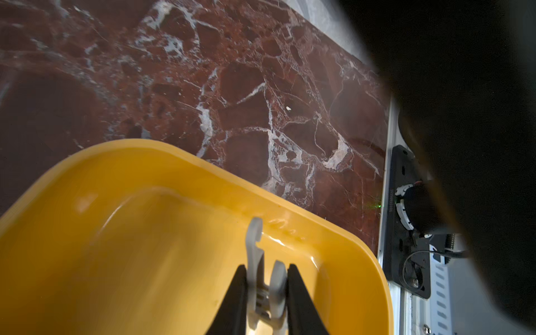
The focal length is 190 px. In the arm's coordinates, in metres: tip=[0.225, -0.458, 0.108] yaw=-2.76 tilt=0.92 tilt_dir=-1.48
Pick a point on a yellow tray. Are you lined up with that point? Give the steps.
Yellow tray: at (116, 232)
Spot straight below the gripper: (267, 272)
Gap right in the image ~ -0.095 m
Gap up in the image ~ 0.022 m
Image right, in the arm's axes = (cos(yaw), sin(yaw)) = (cos(-2.76), sin(-2.76)) = (-0.928, -0.372)
Image up, in the arm's axes = (-sin(yaw), cos(yaw)) = (0.372, -0.928)
Move = gap right * image right + gap up * image up = -0.095 * (-0.928, -0.372) + 0.022 * (0.372, -0.928) = (0.096, 0.015) m
Target = tip + move = (0.225, -0.458) + (0.096, 0.015) = (0.321, -0.443) m
Length of the move = sqrt(0.096**2 + 0.015**2) = 0.097 m
Lined up (within 0.02 m)? 0.097 >= 0.02, so no
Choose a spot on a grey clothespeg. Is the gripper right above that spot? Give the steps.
Grey clothespeg: at (251, 251)
Spot straight below the gripper: (267, 272)
Gap right in the image ~ -0.012 m
Gap up in the image ~ 0.009 m
Image right, in the arm's axes = (cos(yaw), sin(yaw)) = (cos(-2.76), sin(-2.76)) = (-0.928, -0.372)
Image up, in the arm's axes = (-sin(yaw), cos(yaw)) = (0.372, -0.928)
Move = gap right * image right + gap up * image up = -0.012 * (-0.928, -0.372) + 0.009 * (0.372, -0.928) = (0.014, -0.004) m
Target = tip + move = (0.225, -0.458) + (0.014, -0.004) = (0.239, -0.462) m
Length of the move = sqrt(0.014**2 + (-0.004)**2) = 0.015 m
Lined up (within 0.02 m)? 0.015 < 0.02, so yes
